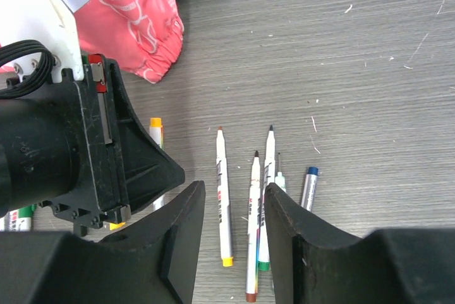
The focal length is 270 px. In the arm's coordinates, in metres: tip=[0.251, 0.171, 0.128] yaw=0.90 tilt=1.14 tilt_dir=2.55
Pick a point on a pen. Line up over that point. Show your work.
Pen: pixel (225, 234)
Where the gripper would land: (253, 204)
Gap right in the image: about -0.026 m
Gap up in the image: about -0.026 m
Image right, in the arm's axes = (cos(yaw), sin(yaw)) = (cos(0.90), sin(0.90)) = (0.622, 0.783)
Image up, in the arm's axes = (-sin(yaw), cos(yaw)) = (-0.783, 0.622)
Move = gap right * image right + gap up * image up = -0.026 * (0.622, 0.783) + (-0.026) * (-0.783, 0.622) = (0.004, -0.037) m
New position = tip + move = (0.251, 0.171) + (0.004, -0.037) = (0.255, 0.134) m
Distance to move = sqrt(0.004^2 + (-0.037)^2) = 0.037 m
Lined up to begin with (within 0.02 m)? 0.037 >= 0.02, so no
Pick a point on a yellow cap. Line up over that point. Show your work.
Yellow cap: pixel (227, 261)
Where the gripper would land: (253, 204)
Gap right in the image: about -0.024 m
Gap up in the image: about -0.048 m
Image right, in the arm's axes = (cos(yaw), sin(yaw)) = (cos(0.90), sin(0.90)) = (0.622, 0.783)
Image up, in the arm's axes = (-sin(yaw), cos(yaw)) = (-0.783, 0.622)
Move = gap right * image right + gap up * image up = -0.024 * (0.622, 0.783) + (-0.048) * (-0.783, 0.622) = (0.023, -0.049) m
New position = tip + move = (0.251, 0.171) + (0.023, -0.049) = (0.274, 0.122) m
Distance to move = sqrt(0.023^2 + (-0.049)^2) = 0.054 m
Lined up to begin with (within 0.02 m)? 0.054 >= 0.02, so no
